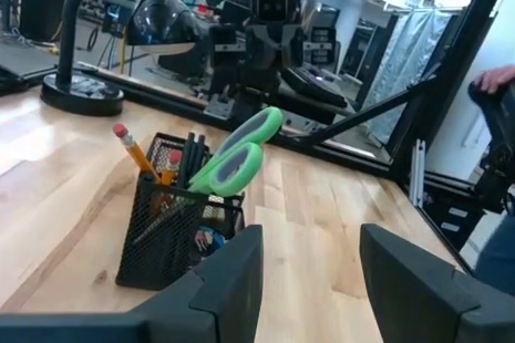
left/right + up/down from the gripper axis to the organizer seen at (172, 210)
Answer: left: 8.9 cm, down: 5.7 cm
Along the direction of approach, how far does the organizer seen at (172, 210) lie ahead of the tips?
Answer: approx. 14.0 cm
